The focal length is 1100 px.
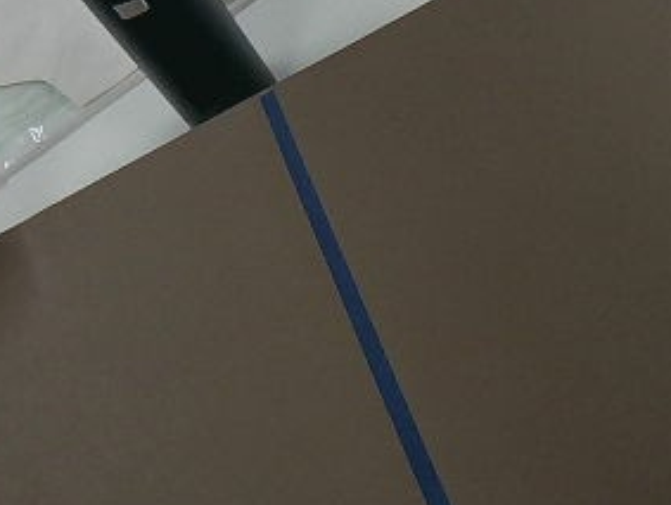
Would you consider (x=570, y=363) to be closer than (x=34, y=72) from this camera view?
Yes

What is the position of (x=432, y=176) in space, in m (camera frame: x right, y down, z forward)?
(0.053, -0.041, 0.599)

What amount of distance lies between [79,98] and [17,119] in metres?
0.055

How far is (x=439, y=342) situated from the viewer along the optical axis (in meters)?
0.551

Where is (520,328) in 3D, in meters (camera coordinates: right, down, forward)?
(0.091, 0.037, 0.538)

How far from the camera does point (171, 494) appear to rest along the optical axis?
1.857ft

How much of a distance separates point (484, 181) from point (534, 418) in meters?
0.137

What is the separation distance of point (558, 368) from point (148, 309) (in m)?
0.236

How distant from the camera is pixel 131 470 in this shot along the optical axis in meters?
0.581

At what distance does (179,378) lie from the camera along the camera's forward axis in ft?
1.960

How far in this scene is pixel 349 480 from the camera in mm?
534

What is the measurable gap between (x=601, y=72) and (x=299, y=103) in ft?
0.589

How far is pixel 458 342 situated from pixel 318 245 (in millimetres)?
103

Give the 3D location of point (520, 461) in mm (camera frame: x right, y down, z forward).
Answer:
(85, 96, 507)

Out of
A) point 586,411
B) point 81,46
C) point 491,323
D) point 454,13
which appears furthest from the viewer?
point 81,46

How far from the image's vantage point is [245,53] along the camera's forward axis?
741mm

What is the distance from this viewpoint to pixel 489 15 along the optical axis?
0.638m

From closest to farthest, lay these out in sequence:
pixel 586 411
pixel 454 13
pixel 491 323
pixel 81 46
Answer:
pixel 586 411 < pixel 491 323 < pixel 454 13 < pixel 81 46

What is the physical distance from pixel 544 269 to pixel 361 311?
9.8 centimetres

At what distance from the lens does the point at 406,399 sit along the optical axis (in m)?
0.543

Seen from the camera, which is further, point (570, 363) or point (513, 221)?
point (513, 221)

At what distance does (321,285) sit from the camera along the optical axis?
0.592m
